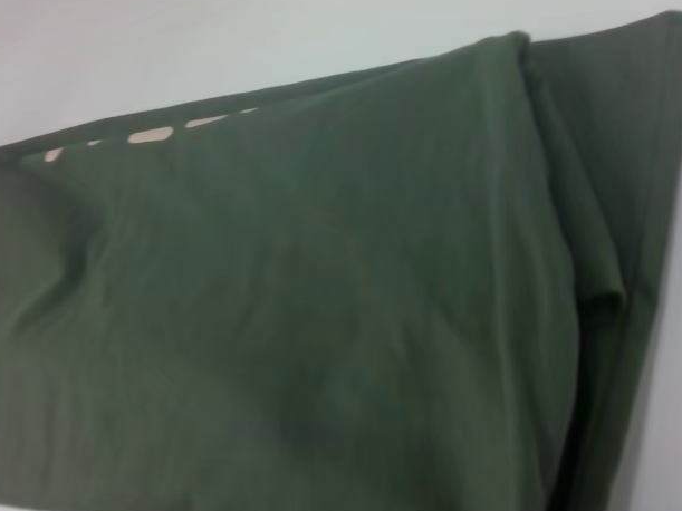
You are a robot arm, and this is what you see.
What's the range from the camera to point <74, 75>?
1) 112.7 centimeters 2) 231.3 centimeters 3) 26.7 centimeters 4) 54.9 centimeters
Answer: 4) 54.9 centimeters
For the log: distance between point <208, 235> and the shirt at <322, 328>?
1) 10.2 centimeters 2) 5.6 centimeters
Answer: 1) 10.2 centimeters
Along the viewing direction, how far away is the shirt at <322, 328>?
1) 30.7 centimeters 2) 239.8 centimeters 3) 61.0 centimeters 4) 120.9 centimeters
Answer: 1) 30.7 centimeters
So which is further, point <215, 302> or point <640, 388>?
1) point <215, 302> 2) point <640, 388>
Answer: 1) point <215, 302>
